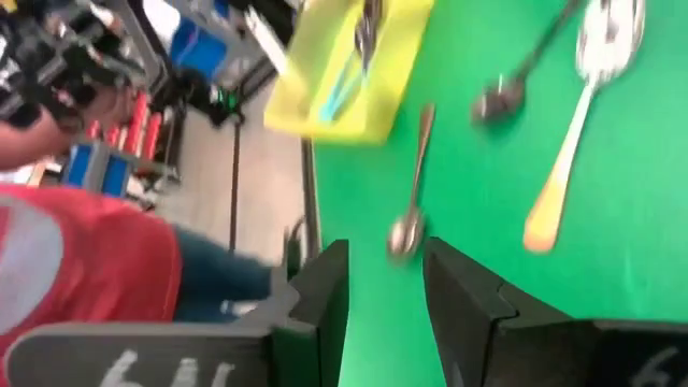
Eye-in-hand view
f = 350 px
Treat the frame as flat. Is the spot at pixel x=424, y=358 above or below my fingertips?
below
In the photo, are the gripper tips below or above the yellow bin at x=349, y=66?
below
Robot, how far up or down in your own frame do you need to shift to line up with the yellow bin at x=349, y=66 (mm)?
up: 53 mm
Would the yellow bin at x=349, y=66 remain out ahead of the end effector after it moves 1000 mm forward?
no
